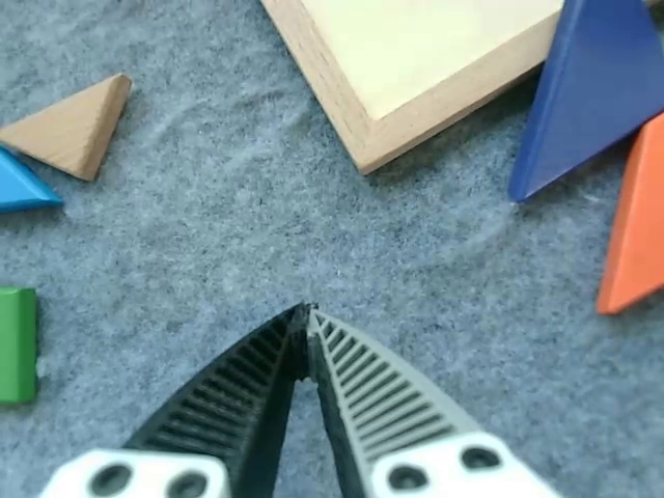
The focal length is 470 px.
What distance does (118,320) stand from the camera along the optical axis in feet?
0.475

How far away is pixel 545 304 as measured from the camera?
123 mm

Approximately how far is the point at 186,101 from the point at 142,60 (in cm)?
2.1

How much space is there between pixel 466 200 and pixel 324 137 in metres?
0.044

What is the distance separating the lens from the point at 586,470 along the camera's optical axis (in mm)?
119

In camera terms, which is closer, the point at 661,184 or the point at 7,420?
the point at 661,184

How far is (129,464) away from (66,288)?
94 millimetres

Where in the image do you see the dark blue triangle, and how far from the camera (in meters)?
[591, 92], 0.113 meters

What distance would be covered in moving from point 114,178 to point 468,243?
10.9 cm

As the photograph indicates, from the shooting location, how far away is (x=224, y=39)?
5.68 inches

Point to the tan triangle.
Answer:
(72,130)

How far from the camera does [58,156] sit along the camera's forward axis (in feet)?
0.468

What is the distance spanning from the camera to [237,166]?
141 mm

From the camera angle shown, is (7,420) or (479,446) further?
(7,420)

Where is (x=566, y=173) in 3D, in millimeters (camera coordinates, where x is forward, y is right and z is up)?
(118, 59, 19)

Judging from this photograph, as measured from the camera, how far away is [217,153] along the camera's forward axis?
14.2cm

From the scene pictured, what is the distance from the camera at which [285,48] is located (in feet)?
0.462

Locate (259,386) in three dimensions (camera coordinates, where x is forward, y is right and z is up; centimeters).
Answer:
(9.8, -1.5, -2.8)

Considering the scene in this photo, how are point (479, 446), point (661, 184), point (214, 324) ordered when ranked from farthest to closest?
point (214, 324), point (661, 184), point (479, 446)
